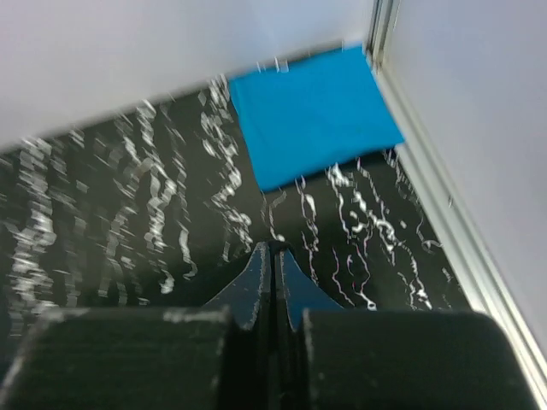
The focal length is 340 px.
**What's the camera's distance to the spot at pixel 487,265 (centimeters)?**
44 centimeters

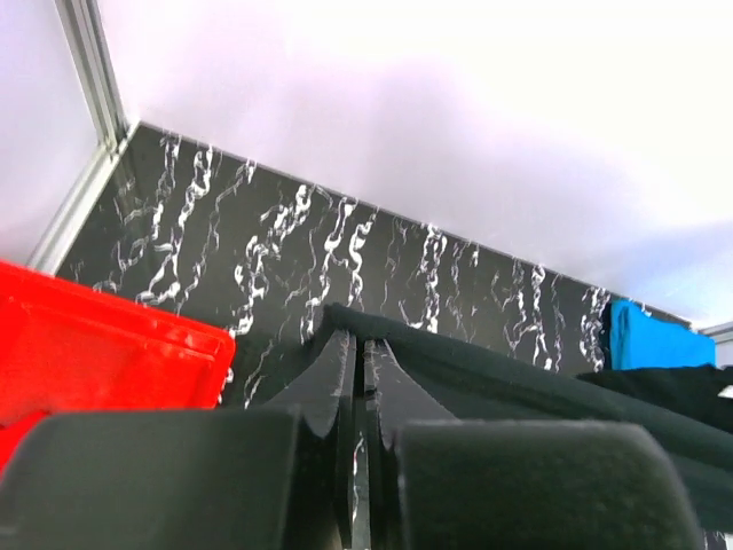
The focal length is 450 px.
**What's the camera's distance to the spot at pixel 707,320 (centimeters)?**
90 centimeters

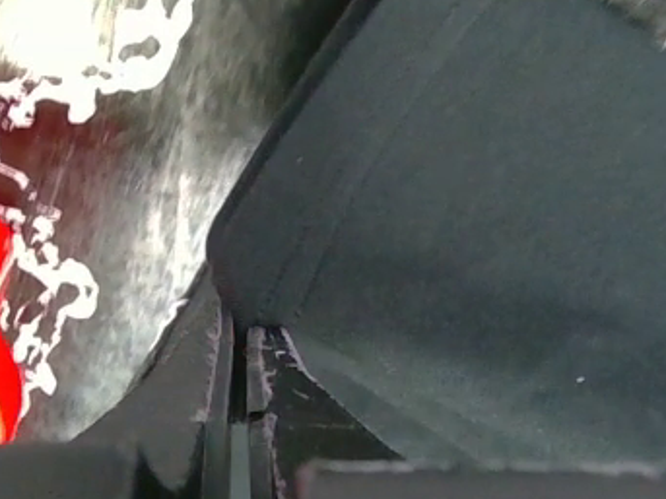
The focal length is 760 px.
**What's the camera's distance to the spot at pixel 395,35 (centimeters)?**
18 centimeters

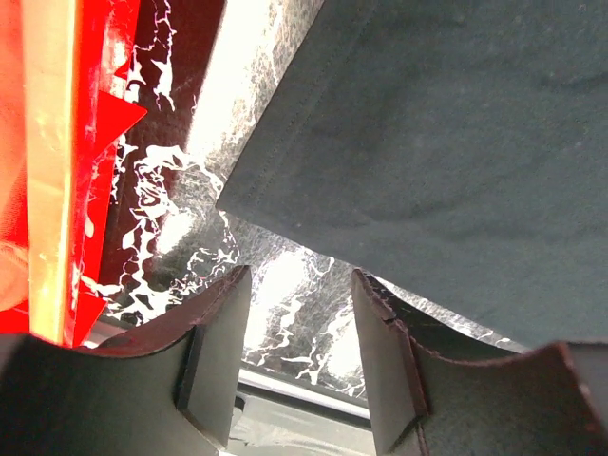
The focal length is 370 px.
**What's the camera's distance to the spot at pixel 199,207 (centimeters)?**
21 centimeters

